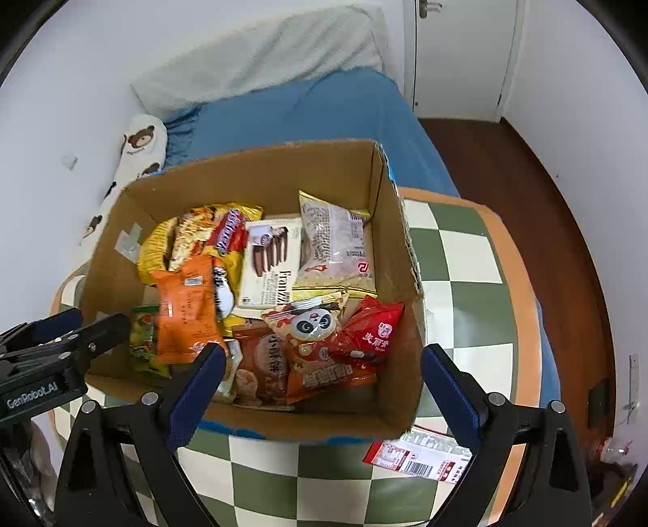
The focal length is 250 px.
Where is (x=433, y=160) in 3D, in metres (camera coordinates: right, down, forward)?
(0.370, -0.376, 0.719)

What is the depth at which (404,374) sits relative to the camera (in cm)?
15.7

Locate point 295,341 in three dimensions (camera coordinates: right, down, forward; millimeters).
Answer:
(-23, 58, 206)

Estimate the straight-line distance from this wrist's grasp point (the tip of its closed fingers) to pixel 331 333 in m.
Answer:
0.08

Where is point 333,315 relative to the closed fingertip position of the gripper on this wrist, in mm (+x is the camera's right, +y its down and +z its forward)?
(8, 0, 84)

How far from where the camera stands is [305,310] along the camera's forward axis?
0.733ft

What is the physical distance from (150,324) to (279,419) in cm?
18.3

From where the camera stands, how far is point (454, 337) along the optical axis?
0.23 metres

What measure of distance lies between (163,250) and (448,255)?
340 mm

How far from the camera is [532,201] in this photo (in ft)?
3.55

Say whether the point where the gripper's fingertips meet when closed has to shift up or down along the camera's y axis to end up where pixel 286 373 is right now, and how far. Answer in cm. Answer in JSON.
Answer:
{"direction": "down", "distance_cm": 5.8}

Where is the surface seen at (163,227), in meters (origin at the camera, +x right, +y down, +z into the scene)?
(-0.199, -0.058, 0.264)

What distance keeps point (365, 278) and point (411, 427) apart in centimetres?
14.9

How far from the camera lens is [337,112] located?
2.909 ft

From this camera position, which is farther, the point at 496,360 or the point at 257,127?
the point at 257,127

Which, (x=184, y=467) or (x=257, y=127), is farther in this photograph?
(x=257, y=127)

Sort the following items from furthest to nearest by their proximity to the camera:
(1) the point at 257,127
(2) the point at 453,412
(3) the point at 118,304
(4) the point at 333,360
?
(1) the point at 257,127 → (3) the point at 118,304 → (4) the point at 333,360 → (2) the point at 453,412

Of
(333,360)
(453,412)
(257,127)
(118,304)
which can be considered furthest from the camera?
(257,127)

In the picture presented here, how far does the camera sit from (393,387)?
175 millimetres

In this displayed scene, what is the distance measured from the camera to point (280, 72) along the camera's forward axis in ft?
3.45

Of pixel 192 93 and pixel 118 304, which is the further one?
pixel 192 93

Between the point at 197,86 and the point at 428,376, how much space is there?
5.485 feet

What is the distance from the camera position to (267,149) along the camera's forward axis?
225 mm

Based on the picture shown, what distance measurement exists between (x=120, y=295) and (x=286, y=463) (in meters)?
0.28

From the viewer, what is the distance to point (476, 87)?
1.13 meters

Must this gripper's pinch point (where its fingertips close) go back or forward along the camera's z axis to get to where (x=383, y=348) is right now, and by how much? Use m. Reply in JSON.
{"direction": "forward", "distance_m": 0.057}

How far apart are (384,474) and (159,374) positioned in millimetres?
274
